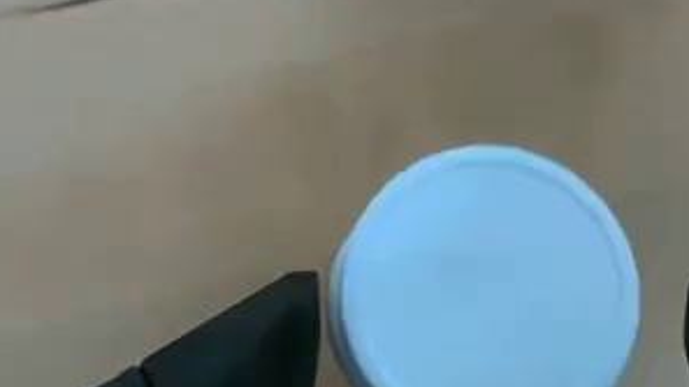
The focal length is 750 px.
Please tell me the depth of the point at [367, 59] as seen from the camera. 17.6cm
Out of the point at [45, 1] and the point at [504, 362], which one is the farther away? The point at [45, 1]
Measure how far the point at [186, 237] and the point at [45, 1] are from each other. 6.6cm
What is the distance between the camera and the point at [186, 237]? 16.7cm
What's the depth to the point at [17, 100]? 17.7cm
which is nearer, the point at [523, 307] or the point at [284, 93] The point at [523, 307]
